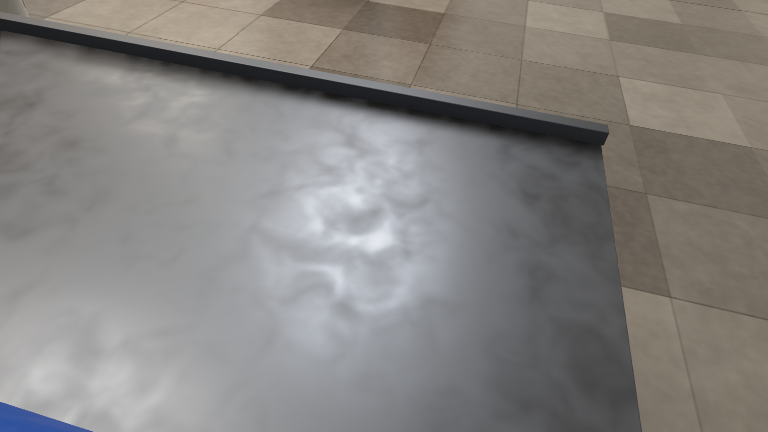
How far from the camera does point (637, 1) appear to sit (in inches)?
161.98

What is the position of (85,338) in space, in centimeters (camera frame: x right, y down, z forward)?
(-27.8, 11.4, 44.5)

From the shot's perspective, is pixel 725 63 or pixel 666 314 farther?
pixel 725 63

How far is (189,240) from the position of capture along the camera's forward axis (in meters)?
0.54

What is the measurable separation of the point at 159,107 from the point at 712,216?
2.18 meters

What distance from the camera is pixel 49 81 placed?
0.78m

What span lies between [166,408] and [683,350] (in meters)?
1.62

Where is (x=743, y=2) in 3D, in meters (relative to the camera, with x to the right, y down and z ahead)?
(3.228, -1.917, 4.297)

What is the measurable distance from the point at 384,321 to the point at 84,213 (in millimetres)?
380

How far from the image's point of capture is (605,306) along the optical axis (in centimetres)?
51.4

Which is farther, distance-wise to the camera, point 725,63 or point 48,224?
point 725,63

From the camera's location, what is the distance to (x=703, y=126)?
8.515 feet

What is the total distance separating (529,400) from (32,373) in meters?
0.44

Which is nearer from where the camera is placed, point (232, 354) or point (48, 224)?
point (232, 354)

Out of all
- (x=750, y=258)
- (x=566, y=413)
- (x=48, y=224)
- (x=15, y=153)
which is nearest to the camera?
(x=566, y=413)

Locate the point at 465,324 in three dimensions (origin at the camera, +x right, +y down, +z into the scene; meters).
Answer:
(0.083, 0.110, 0.485)

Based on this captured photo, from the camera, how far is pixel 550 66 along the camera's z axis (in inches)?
119.23

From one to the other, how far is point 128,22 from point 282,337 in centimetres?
334.8

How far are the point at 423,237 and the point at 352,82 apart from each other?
338 millimetres

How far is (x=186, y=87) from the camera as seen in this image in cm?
79.6

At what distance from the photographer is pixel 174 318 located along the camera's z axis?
467 millimetres

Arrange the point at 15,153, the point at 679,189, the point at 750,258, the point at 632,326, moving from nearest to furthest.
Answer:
the point at 15,153 → the point at 632,326 → the point at 750,258 → the point at 679,189

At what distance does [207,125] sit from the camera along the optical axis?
717 millimetres
